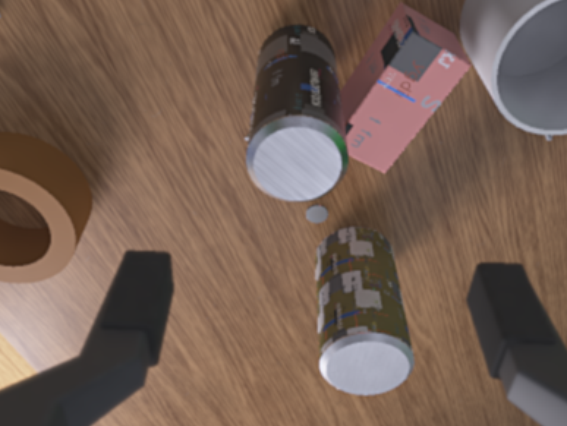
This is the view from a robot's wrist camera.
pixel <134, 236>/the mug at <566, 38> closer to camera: The mug at <566, 38>
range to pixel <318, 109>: 309 mm
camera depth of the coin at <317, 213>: 496 mm
